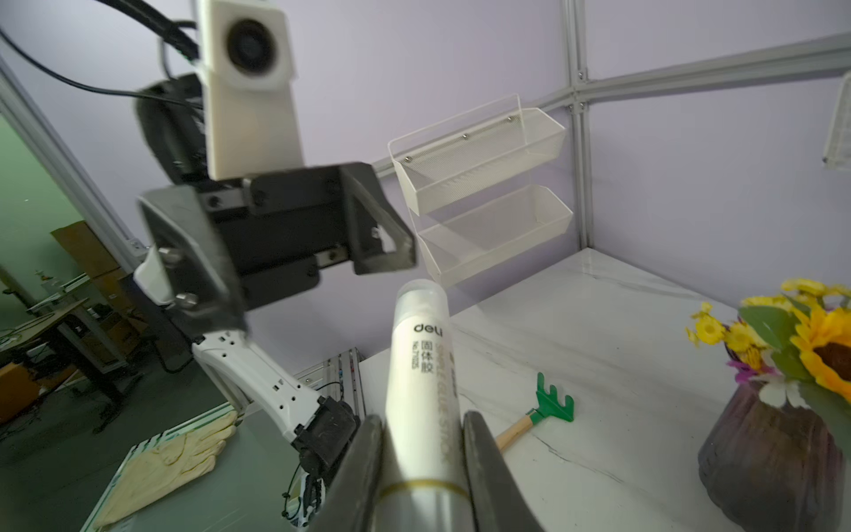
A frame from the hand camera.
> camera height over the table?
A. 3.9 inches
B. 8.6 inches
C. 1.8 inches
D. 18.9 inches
D.
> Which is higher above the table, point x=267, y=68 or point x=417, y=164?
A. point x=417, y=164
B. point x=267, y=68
B.
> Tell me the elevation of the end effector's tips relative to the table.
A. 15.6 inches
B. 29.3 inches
A.
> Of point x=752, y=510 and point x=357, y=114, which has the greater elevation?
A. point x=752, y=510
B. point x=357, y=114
B.
